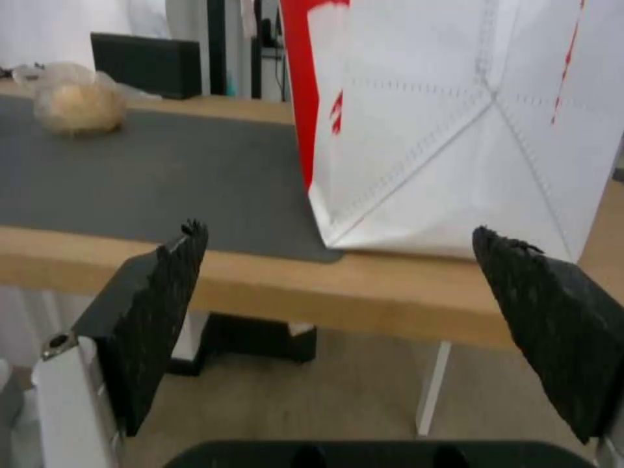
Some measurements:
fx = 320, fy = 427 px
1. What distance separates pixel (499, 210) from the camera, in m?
Approx. 0.228 m.
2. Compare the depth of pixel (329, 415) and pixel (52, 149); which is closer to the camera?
Pixel (52, 149).
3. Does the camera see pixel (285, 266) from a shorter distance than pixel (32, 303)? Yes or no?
Yes.
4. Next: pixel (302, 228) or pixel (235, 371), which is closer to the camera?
Pixel (302, 228).
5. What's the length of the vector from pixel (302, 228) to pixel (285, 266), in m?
Approx. 0.052 m.
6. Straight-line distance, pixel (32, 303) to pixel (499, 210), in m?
Approx. 1.333 m.
